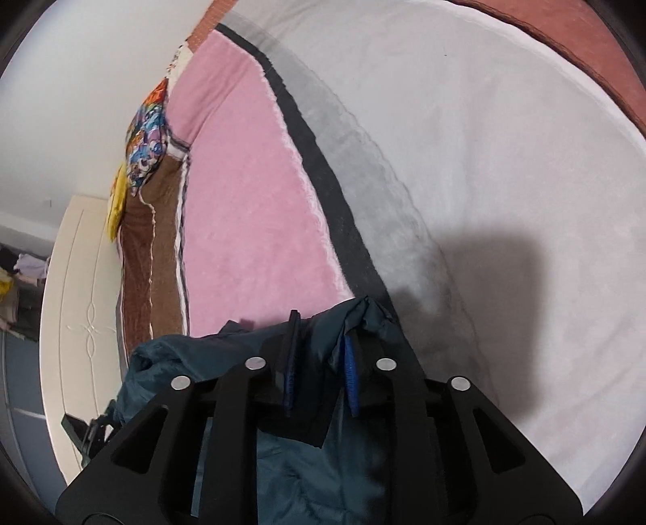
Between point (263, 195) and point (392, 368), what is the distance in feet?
0.98

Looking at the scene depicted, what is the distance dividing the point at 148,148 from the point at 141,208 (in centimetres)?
30.7

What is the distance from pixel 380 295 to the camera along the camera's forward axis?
0.20 meters

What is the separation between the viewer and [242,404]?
2.35 inches

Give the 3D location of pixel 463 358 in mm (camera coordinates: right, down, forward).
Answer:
(103, 72, 145)

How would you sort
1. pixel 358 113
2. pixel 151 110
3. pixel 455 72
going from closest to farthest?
pixel 455 72 → pixel 358 113 → pixel 151 110

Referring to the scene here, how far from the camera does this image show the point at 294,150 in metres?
0.30

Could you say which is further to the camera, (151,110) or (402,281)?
(151,110)

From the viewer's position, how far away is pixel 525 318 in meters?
0.12

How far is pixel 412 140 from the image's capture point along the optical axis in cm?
19.9

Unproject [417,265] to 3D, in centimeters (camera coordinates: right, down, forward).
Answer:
(7.6, 0.6, 18.1)

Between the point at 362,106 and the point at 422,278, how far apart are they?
20.5 centimetres

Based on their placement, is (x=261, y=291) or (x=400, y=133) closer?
(x=400, y=133)

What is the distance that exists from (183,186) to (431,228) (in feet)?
2.19

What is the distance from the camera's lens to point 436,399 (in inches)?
2.55

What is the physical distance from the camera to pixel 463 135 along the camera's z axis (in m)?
0.17

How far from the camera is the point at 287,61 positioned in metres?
0.40
